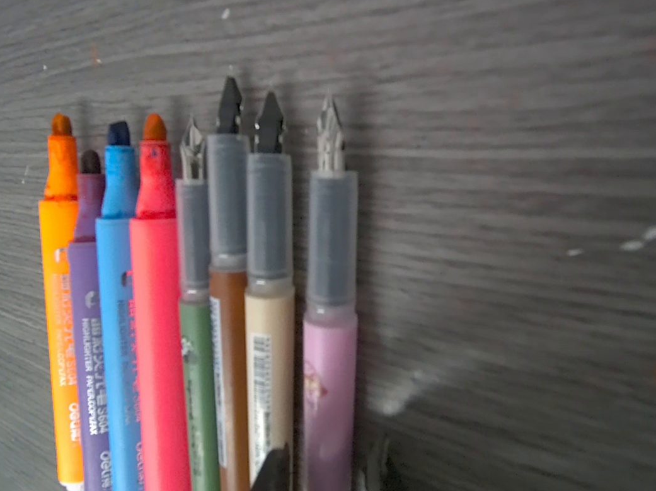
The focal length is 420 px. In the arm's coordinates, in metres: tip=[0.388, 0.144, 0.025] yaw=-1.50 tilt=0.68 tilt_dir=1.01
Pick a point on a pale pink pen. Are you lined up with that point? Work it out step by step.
Pale pink pen: pixel (329, 327)
Where the gripper would land if it went straight down: (328, 467)
Gap right in the image ≈ 0.001 m
Gap up in the image ≈ 0.031 m
Image right, in the arm's axes = (cos(yaw), sin(yaw)) = (cos(-1.50), sin(-1.50)) = (0.071, -0.997)
Image up, in the arm's axes = (-sin(yaw), cos(yaw)) = (0.997, 0.071)
Move = gap right × image right + gap up × image up = 0.001 × (0.071, -0.997) + 0.031 × (0.997, 0.071) = (0.031, 0.001) m
Goal = tip + move = (0.388, 0.144) + (0.031, 0.001) = (0.419, 0.145) m
Length of the move = √(0.031² + 0.001²) = 0.031 m
Lined up (within 0.02 m)? 0.031 ≥ 0.02, so no
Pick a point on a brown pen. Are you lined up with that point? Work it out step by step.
Brown pen: pixel (224, 143)
Where the gripper would land if it went straight down: (328, 467)
Gap right in the image ≈ -0.026 m
Gap up in the image ≈ 0.068 m
Image right, in the arm's axes = (cos(yaw), sin(yaw)) = (cos(-1.50), sin(-1.50)) = (0.071, -0.997)
Image up, in the arm's axes = (-sin(yaw), cos(yaw)) = (0.997, 0.071)
Move = gap right × image right + gap up × image up = -0.026 × (0.071, -0.997) + 0.068 × (0.997, 0.071) = (0.066, 0.031) m
Goal = tip + move = (0.388, 0.144) + (0.066, 0.031) = (0.454, 0.175) m
Length of the move = √(0.066² + 0.031²) = 0.073 m
Lined up (within 0.02 m)? 0.073 ≥ 0.02, so no
